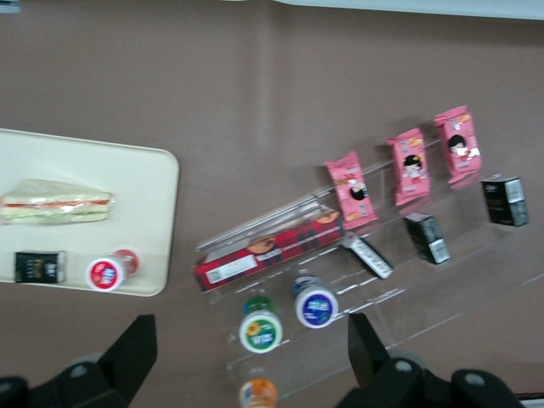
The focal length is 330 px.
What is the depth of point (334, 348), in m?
0.624
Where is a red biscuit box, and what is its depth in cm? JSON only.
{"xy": [240, 259], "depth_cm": 49.4}
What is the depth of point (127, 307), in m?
0.595
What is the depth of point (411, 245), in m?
0.619
